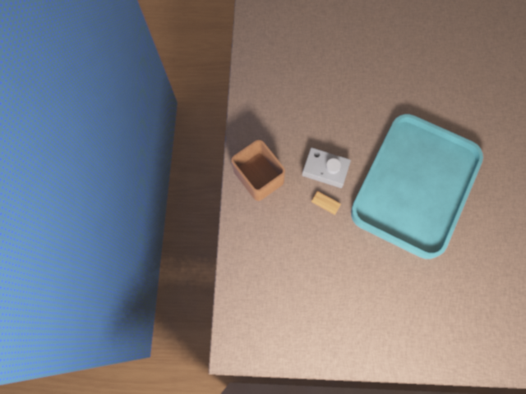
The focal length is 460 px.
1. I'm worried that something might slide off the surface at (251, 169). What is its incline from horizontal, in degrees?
0
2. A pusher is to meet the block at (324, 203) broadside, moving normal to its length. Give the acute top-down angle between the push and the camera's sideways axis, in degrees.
57
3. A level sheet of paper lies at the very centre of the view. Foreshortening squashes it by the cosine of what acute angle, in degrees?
17
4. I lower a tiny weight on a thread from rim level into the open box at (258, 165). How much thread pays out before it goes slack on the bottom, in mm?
62
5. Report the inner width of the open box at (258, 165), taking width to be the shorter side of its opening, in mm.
72
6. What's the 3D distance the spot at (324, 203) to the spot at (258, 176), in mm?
155
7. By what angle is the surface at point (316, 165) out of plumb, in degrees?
90
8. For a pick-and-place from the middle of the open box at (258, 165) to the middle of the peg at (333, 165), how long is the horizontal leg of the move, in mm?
160
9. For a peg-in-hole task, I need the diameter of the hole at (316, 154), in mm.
14
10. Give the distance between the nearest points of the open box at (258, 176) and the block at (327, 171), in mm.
41
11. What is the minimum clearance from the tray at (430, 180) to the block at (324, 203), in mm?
24
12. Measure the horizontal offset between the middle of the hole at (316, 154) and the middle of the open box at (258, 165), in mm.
133
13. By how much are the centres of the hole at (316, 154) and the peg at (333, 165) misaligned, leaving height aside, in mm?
44
